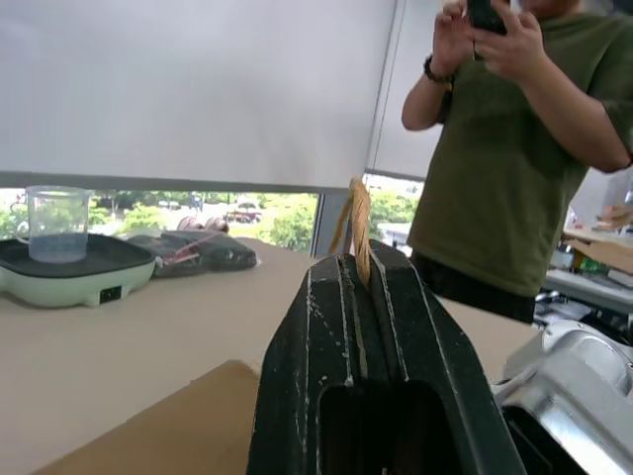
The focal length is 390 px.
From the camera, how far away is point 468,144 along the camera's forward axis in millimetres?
911

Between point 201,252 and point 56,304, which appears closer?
point 56,304

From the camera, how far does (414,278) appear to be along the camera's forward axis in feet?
0.234

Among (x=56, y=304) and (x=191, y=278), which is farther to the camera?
(x=191, y=278)

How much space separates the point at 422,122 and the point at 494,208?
28.0 centimetres

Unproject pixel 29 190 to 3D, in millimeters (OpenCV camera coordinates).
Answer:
(-375, -60, 503)

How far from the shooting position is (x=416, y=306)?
6.6 centimetres

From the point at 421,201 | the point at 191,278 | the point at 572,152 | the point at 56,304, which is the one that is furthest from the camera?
the point at 421,201

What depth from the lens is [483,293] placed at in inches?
35.75

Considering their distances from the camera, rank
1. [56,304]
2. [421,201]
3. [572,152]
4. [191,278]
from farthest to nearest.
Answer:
1. [421,201]
2. [572,152]
3. [191,278]
4. [56,304]

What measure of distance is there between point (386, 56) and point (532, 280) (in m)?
0.975

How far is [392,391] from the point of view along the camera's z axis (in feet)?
0.189

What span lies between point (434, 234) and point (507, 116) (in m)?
0.309

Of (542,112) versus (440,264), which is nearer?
(542,112)

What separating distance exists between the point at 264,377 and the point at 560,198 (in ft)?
3.222

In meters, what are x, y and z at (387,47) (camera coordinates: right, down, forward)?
(0.260, -0.702, 1.435)

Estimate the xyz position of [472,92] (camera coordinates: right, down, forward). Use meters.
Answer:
(0.363, -0.337, 0.905)

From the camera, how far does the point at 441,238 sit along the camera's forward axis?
0.946m

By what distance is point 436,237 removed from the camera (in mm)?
955

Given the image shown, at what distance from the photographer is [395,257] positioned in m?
0.078

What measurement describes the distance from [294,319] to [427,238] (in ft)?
3.107

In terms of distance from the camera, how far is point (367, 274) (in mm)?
77

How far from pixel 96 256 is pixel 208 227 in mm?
665
